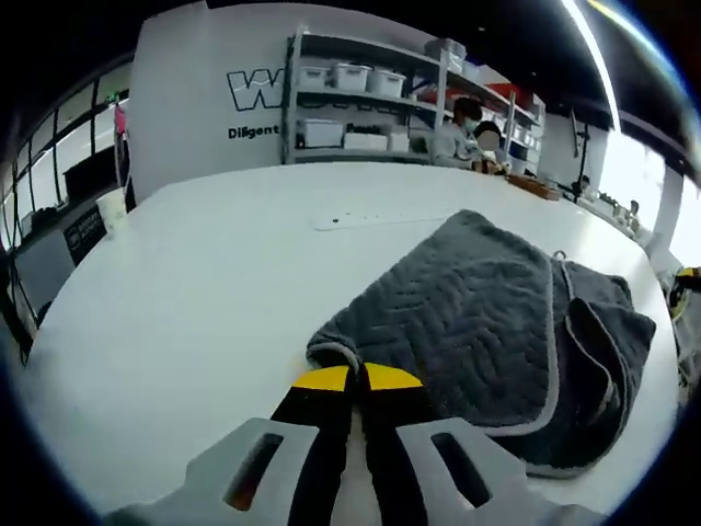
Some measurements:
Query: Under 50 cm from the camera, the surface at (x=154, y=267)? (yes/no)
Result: Yes
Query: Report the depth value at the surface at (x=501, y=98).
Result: Around 214.1 cm
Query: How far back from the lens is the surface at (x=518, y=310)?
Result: Around 16.1 cm
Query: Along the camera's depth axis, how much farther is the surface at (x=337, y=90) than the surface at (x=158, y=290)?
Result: Around 135.3 cm
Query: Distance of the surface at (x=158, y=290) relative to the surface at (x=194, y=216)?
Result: Around 22.0 cm
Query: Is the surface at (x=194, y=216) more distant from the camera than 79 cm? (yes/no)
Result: No
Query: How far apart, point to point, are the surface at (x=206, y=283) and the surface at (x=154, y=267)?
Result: Around 9.8 cm
